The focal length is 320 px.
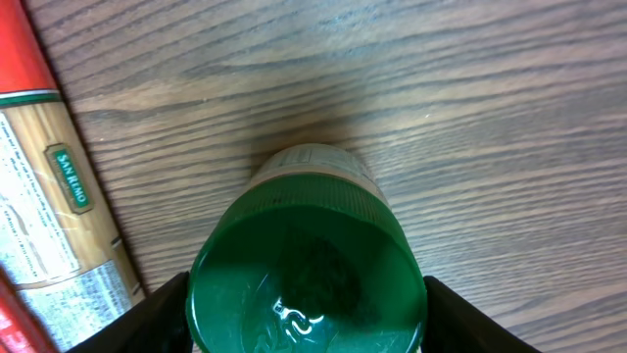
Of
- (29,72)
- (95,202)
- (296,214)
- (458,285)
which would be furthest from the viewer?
(458,285)

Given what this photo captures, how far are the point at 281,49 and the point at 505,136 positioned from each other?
0.116 meters

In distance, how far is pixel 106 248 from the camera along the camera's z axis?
15.8 centimetres

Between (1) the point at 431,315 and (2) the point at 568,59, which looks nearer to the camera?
(1) the point at 431,315

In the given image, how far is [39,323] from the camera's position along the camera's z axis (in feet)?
0.486

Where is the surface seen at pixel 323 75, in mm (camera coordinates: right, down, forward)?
(6, -47, 150)

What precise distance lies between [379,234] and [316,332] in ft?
0.095

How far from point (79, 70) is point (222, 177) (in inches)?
3.33

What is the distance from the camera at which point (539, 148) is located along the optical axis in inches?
6.16

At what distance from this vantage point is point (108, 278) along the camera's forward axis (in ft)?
0.516

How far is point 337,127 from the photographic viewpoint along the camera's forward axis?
0.512 feet

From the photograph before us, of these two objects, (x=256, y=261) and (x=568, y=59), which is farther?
(x=568, y=59)

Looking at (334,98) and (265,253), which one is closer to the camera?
(265,253)

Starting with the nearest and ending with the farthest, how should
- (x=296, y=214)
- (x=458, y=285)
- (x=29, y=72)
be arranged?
(x=296, y=214) < (x=29, y=72) < (x=458, y=285)

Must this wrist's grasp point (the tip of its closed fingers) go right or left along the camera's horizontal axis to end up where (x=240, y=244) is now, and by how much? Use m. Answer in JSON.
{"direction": "left", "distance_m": 0.017}

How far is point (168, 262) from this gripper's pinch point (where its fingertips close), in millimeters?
115

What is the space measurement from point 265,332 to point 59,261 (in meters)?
0.124

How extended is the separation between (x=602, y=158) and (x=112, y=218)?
0.837ft

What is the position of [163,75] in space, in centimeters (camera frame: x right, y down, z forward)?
(-7.1, -4.8, 15.1)

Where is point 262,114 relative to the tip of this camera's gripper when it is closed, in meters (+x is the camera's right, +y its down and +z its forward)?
(-0.023, -0.065, 0.060)

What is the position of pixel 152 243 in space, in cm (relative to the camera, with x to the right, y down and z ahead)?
(-8.7, 3.8, 17.4)

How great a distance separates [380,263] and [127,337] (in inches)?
2.15

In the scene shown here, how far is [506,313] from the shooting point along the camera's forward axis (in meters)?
0.181

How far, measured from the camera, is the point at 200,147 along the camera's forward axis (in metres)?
0.160

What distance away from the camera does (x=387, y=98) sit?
152 millimetres

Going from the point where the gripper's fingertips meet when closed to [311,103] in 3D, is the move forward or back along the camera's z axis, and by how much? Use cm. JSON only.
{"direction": "forward", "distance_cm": 5.8}

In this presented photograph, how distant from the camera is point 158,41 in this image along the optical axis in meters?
0.147
